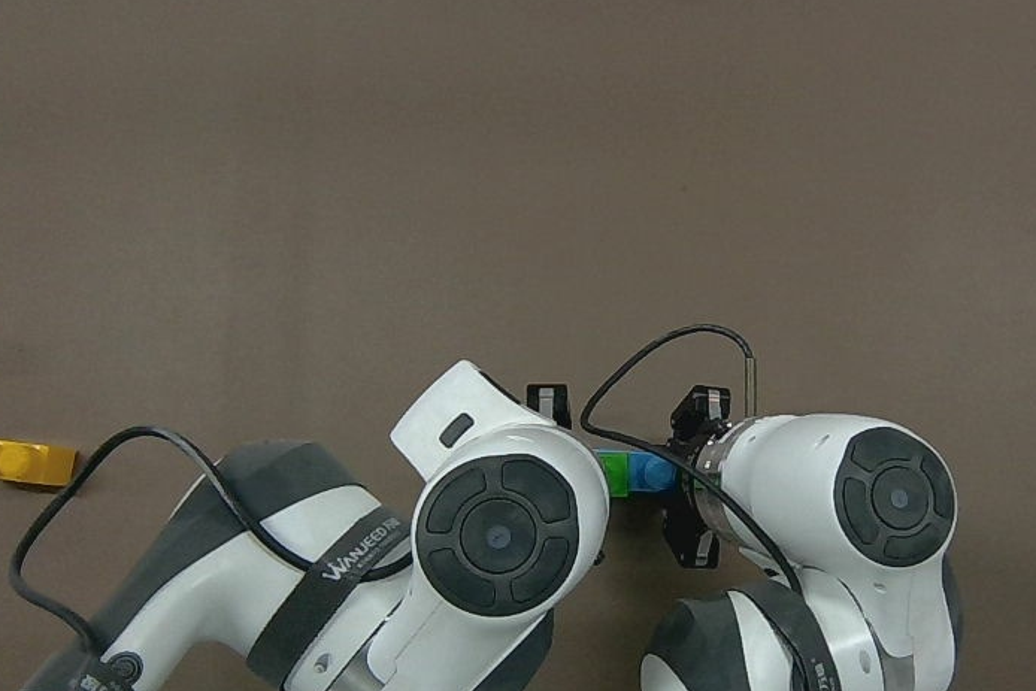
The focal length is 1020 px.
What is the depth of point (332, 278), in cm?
87.5
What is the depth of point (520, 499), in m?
0.436
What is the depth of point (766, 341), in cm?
86.4
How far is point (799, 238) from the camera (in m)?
0.876
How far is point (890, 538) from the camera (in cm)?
50.7
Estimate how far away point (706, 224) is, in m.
0.877
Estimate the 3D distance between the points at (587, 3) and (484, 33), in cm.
9.4
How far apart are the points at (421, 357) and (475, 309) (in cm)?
6.1
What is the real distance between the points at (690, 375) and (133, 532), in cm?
47.7
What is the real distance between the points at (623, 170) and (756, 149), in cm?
11.6
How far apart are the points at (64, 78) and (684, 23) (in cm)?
54.2
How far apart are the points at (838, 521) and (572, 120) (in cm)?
51.7
